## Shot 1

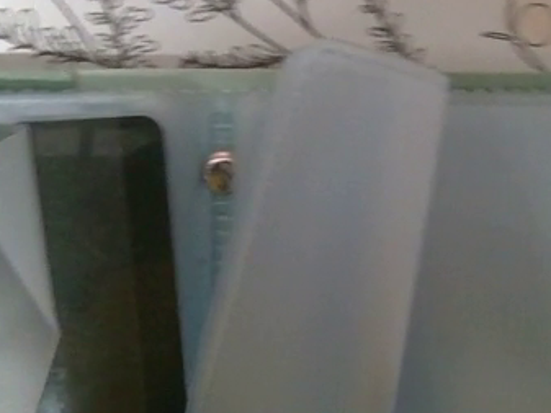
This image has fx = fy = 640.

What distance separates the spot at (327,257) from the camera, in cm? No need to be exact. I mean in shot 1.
10
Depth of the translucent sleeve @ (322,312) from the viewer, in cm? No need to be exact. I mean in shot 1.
10
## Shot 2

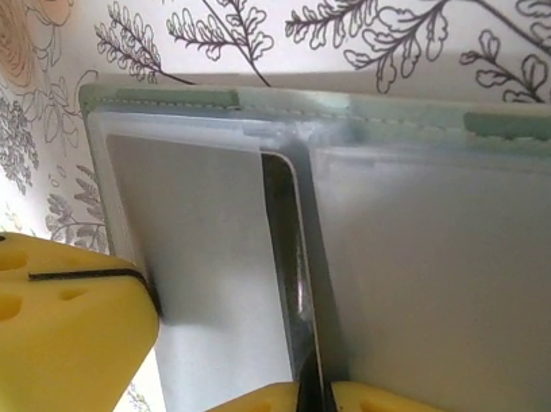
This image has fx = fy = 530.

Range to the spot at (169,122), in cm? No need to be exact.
10
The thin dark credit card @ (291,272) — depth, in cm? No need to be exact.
9
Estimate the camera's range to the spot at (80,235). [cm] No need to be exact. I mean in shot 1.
10
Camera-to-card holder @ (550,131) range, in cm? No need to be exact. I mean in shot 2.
5
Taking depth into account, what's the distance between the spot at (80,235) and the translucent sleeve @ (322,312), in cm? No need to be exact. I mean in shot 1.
4
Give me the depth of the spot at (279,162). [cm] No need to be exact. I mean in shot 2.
8
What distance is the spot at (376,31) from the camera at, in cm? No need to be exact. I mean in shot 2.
7
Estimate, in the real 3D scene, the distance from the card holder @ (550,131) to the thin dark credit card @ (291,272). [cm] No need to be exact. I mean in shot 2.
5
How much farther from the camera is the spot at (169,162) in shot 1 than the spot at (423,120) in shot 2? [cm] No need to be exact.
4
